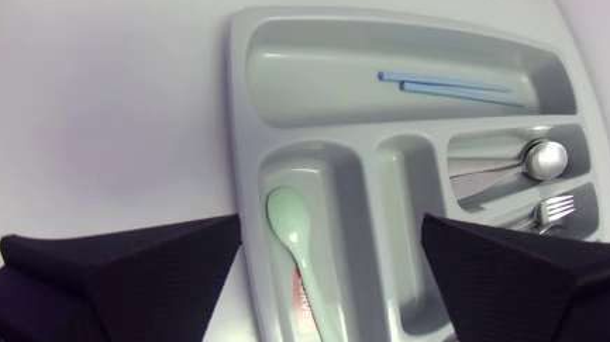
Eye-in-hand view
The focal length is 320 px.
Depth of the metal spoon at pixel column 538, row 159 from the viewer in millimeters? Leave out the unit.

263

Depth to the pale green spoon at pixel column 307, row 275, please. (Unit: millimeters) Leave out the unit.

189

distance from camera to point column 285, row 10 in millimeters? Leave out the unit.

184

